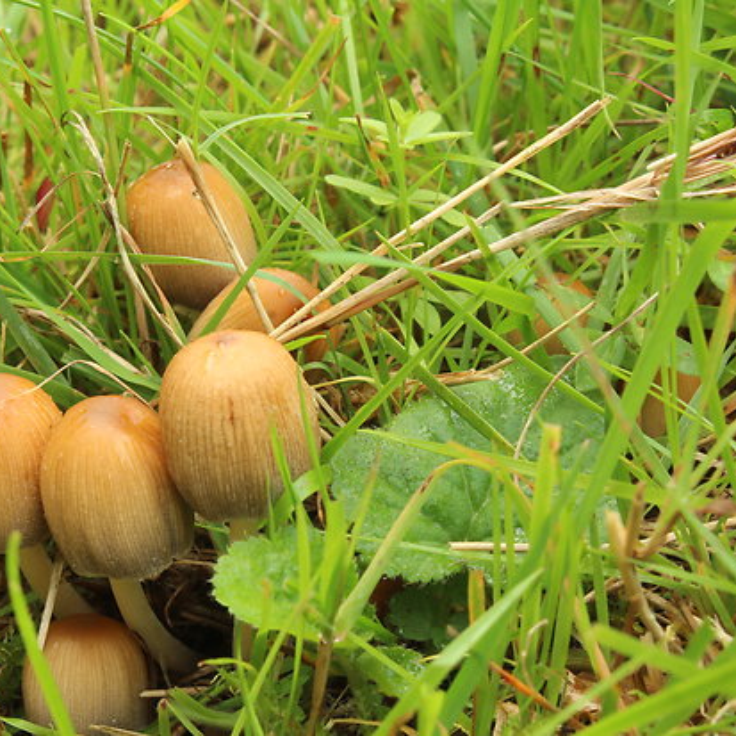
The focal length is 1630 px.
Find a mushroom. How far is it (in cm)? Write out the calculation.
Position in the image: (116, 507)
Edges: (88, 400), (166, 667)
Apparent size = sqrt((166 - 88)^2 + (667 - 400)^2) = 278 px
Physical size: about 4.3 cm
Depth = focal length * physical size / apparent size = 1630 * 4.3 / 278 = 25.2 cm
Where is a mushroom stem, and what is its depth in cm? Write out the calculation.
Position in the image: (241, 626)
Edges: (241, 519), (245, 660)
Apparent size = sqrt((245 - 241)^2 + (660 - 519)^2) = 141 px
Physical size: about 2.3 cm
Depth = focal length * physical size / apparent size = 1630 * 2.3 / 141 = 26.6 cm
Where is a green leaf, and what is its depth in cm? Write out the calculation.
Position in the image: (460, 483)
Edges: (357, 540), (567, 398)
Apparent size = sqrt((567 - 357)^2 + (540 - 398)^2) = 254 px
Physical size: about 4.1 cm
Depth = focal length * physical size / apparent size = 1630 * 4.1 / 254 = 26.3 cm
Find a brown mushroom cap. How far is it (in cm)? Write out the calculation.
Position in the image: (234, 423)
Edges: (230, 519), (239, 330)
Apparent size = sqrt((239 - 230)^2 + (519 - 330)^2) = 189 px
Physical size: about 2.8 cm
Depth = focal length * physical size / apparent size = 1630 * 2.8 / 189 = 24.1 cm
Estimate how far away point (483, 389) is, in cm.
27.7
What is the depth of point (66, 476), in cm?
25.0
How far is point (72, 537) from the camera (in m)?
0.252
